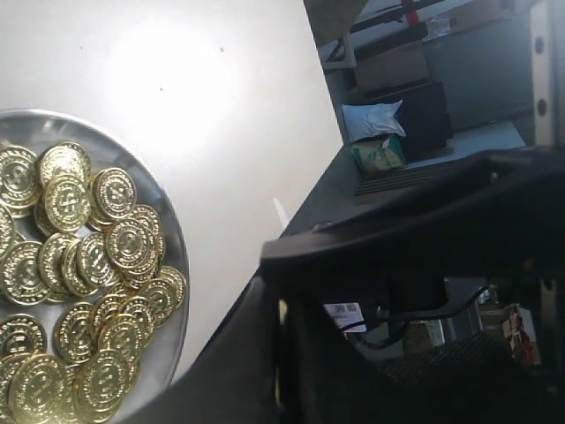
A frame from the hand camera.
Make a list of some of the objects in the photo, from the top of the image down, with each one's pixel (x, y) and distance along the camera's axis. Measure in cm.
1. white plastic bag: [365, 121]; 395.3 cm
2. round metal tray: [36, 131]; 25.0 cm

